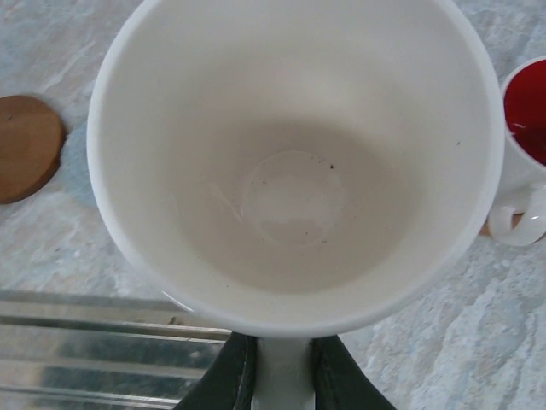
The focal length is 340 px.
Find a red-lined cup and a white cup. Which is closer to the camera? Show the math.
Red-lined cup: pixel (522, 188), depth ≈ 20.6 cm
White cup: pixel (296, 155), depth ≈ 15.9 cm
Compare the depths: 15.9 < 20.6
Answer: white cup
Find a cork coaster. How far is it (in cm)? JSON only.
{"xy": [32, 131], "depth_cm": 31.0}
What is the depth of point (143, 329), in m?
0.258
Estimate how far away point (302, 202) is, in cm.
15.8
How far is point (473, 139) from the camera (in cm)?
6.8
